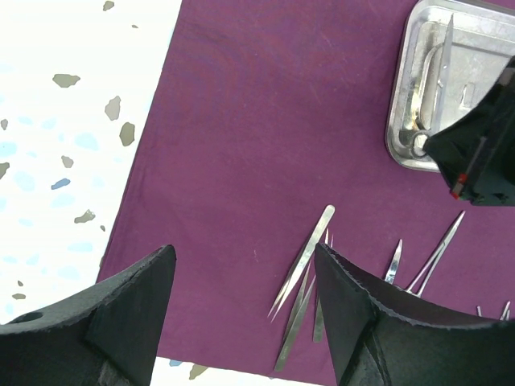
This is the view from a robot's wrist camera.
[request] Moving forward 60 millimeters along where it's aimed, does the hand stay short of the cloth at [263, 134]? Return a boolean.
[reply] true
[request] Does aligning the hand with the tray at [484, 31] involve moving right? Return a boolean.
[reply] true
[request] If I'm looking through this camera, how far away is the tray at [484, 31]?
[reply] 312 millimeters
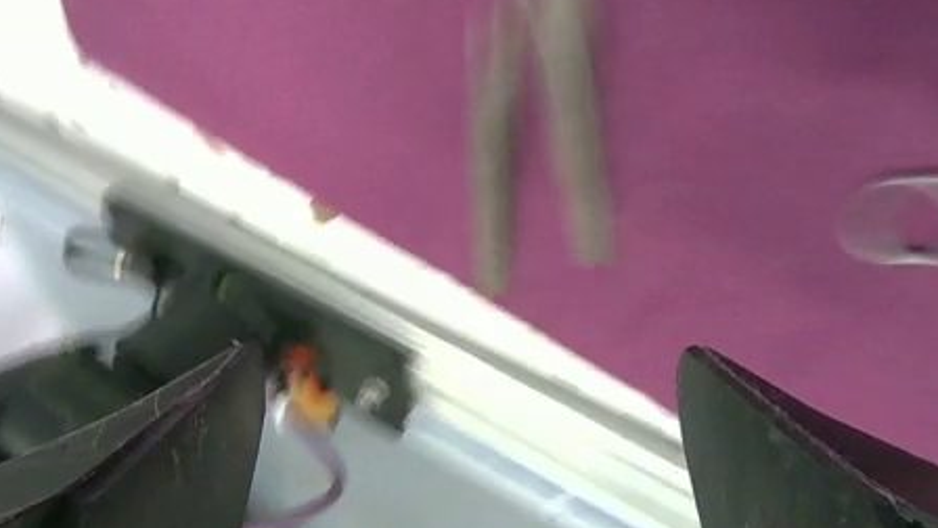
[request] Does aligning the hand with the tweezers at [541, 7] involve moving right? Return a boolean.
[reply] true
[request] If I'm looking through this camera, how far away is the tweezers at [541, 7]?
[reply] 213 millimeters
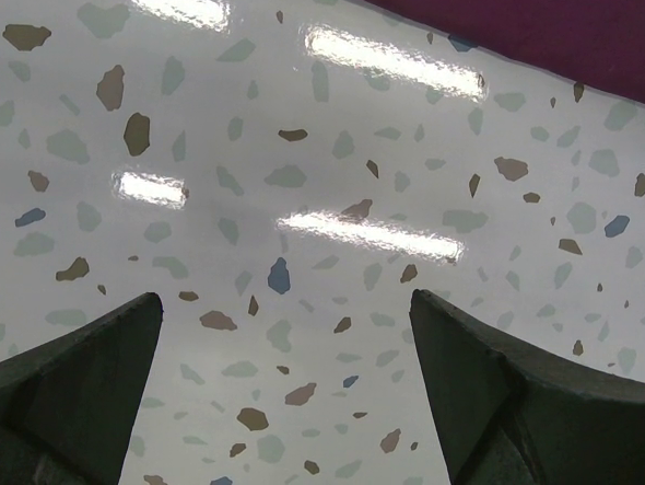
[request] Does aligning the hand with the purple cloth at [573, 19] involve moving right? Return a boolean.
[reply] true
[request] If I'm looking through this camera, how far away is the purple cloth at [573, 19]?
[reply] 203 millimeters
